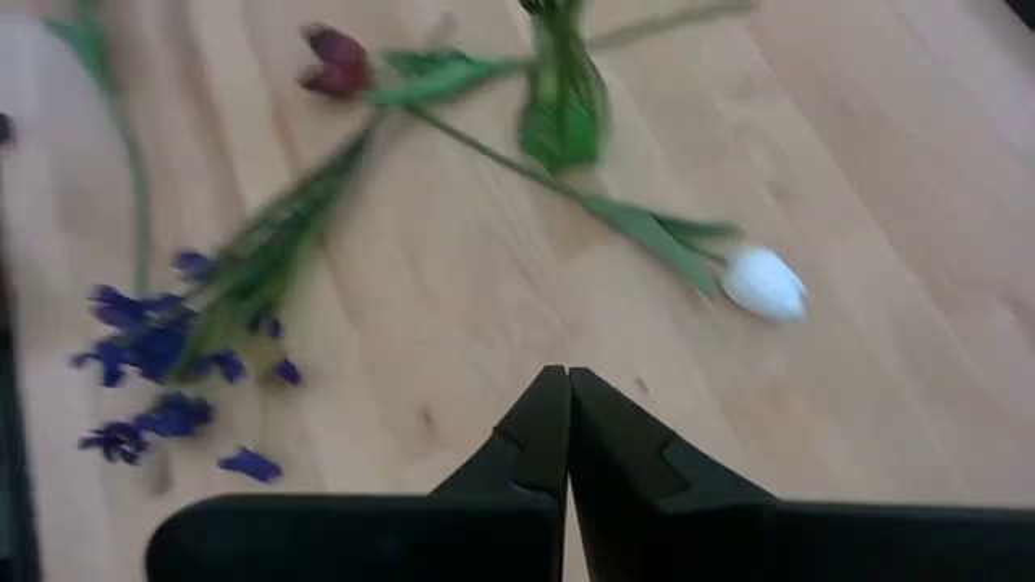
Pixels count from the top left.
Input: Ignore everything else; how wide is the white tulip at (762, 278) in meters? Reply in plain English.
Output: Just about 0.047 meters.
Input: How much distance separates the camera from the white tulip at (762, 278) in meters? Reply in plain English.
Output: Its depth is about 0.292 meters.
